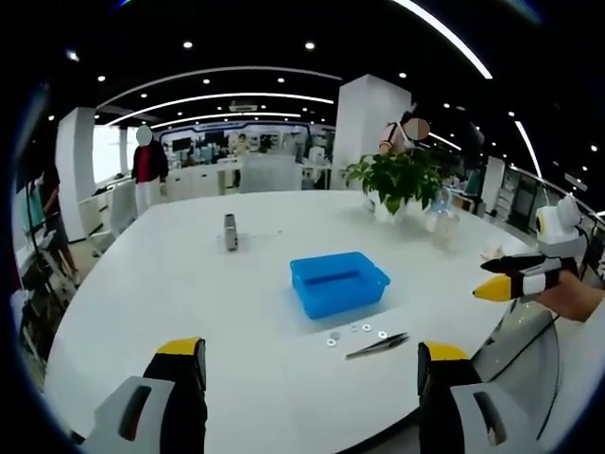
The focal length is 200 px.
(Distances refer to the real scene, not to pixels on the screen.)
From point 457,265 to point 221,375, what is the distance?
687 mm

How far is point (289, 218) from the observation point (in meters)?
0.76

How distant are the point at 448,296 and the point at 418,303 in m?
0.10

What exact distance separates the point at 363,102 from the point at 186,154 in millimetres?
4568

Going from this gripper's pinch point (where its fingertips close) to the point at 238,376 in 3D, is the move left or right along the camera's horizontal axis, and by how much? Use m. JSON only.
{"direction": "left", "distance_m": 0.107}

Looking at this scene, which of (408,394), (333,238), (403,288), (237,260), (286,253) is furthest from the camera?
(333,238)

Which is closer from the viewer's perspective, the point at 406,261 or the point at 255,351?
the point at 255,351

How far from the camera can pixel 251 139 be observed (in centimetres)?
474.1

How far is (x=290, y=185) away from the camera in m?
1.87

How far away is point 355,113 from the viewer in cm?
285.4

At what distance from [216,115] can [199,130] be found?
0.61m

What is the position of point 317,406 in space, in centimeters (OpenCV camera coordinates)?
(0.5, 20.6, 19.4)

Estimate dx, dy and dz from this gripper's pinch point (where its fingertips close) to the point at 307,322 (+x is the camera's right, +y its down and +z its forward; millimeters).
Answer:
(-13, 75, 213)

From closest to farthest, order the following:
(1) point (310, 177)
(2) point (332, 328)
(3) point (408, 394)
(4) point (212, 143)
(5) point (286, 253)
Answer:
(3) point (408, 394)
(2) point (332, 328)
(5) point (286, 253)
(1) point (310, 177)
(4) point (212, 143)

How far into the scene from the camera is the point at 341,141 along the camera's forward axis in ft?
11.17

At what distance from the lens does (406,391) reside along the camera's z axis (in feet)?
0.68

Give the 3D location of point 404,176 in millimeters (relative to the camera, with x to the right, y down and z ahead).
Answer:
(324, -244, 632)

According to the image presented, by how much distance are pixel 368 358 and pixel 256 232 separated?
0.50 metres

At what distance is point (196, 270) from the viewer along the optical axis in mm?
419

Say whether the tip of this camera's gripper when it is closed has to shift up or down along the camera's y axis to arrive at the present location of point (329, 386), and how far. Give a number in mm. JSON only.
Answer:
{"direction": "down", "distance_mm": 133}

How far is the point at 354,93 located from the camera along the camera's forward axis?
2751 millimetres

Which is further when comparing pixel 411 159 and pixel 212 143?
pixel 212 143

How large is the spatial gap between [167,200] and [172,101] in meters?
3.06

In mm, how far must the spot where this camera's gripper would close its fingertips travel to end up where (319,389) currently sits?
169

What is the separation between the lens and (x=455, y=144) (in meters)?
3.67

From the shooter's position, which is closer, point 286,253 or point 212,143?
point 286,253

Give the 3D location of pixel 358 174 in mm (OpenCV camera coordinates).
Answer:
(182, -282, 752)
